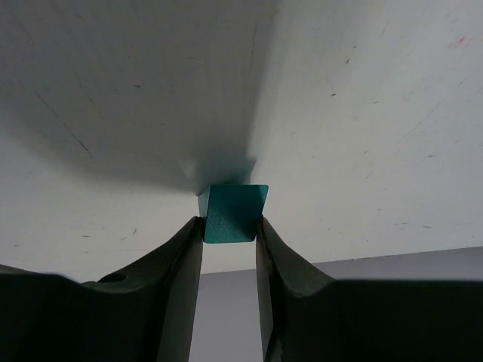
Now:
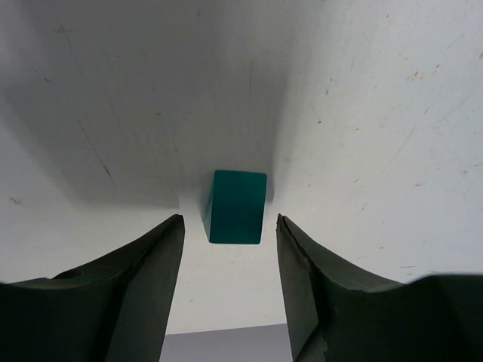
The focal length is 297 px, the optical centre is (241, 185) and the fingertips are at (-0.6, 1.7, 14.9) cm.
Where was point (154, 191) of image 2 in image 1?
[140, 165]
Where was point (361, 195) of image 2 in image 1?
[367, 166]
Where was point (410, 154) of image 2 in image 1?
[429, 128]
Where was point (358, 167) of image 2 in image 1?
[370, 140]
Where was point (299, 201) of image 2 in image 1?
[300, 172]
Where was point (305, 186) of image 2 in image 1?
[308, 158]
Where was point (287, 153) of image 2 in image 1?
[292, 127]
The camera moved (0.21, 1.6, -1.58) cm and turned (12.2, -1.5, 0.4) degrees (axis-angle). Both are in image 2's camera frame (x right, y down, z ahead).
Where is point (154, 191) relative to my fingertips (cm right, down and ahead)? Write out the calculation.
Same point in image 1: (140, 165)
Lens distortion: small
With the camera's turn undone = (140, 165) rotated by (-12.2, 1.5, -0.4) degrees = (148, 229)
Disparity in y = 229 - 191 = 38 px
Pixels from centre = 229 - 185 = 44 px
Depth = (focal length · move down - pixels from centre · move ahead) / disparity = (297 · 1.6 - 44 · (-1.58)) / 38 = (475.2 - (-69.52)) / 38 = 544.72 / 38 = 14.3 cm
Right of the camera = (x - centre x) · depth / focal length = (154 - 241) · 14.3 / 297 = -4.2 cm
Down from the camera = (y - centre y) · depth / focal length = (191 - 185) · 14.3 / 297 = 0.3 cm
Offset = (right, down, depth) - fingertips = (-4.2, 0.3, 14.3) - (-0.6, 1.7, 14.9) = (-3.6, -1.4, -0.6) cm
Between the fingers? maybe
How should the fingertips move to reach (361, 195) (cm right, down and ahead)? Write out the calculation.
Same point in image 1: (367, 166)
Lens distortion: small
With the camera's turn undone = (367, 166) rotated by (-12.2, 1.5, -0.4) degrees = (378, 229)
Disparity in y = 229 - 195 = 34 px
Pixels from centre = 229 - 185 = 44 px
Depth = (focal length · move down - pixels from centre · move ahead) / disparity = (297 · 1.6 - 44 · (-1.58)) / 34 = (475.2 - (-69.52)) / 34 = 544.72 / 34 = 16.0 cm
Right of the camera = (x - centre x) · depth / focal length = (361 - 241) · 16.0 / 297 = 6.5 cm
Down from the camera = (y - centre y) · depth / focal length = (195 - 185) · 16.0 / 297 = 0.5 cm
Offset = (right, down, depth) - fingertips = (6.5, 0.5, 16.0) - (-0.6, 1.7, 14.9) = (7.1, -1.2, 1.1) cm
Between the fingers? no
